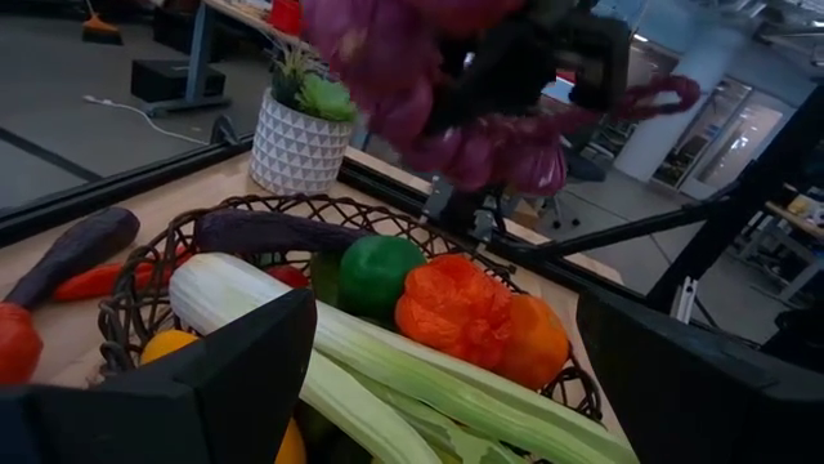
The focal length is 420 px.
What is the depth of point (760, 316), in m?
3.633
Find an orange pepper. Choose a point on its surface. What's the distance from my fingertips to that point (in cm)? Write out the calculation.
Where the fingertips would meet: at (453, 308), depth ≈ 11.0 cm
Orange pepper: at (451, 309), depth ≈ 25.5 cm
Ahead = object depth − fingertip depth = 25.5 − 11.0 = 14.5 cm
Right of the fingertips ≈ 1.2 cm
Down from the fingertips ≈ 2.6 cm
Distance = √(ahead² + right² + down²) = √(14.5² + 1.2² + 2.6²) = 14.8 cm
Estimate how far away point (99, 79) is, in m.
2.675
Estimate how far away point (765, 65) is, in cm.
473.6
